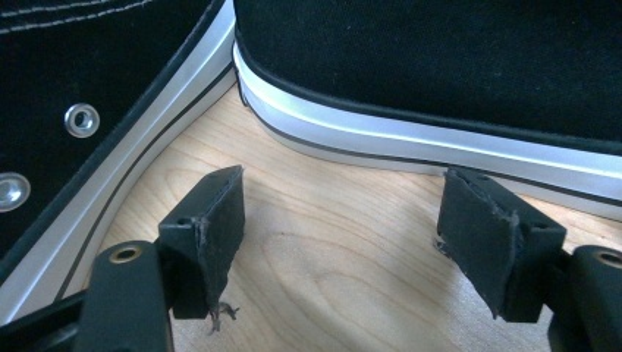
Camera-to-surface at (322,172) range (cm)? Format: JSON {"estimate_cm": 11.9}
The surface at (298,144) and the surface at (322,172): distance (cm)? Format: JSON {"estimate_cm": 1.4}
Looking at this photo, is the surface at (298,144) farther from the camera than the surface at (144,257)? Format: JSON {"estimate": true}
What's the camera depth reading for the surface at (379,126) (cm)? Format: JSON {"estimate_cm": 10.6}
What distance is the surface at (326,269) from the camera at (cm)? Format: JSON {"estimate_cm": 10.2}
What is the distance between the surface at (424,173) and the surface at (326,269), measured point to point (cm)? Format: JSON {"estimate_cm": 5.1}
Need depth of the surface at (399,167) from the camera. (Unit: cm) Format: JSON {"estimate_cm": 11.7}
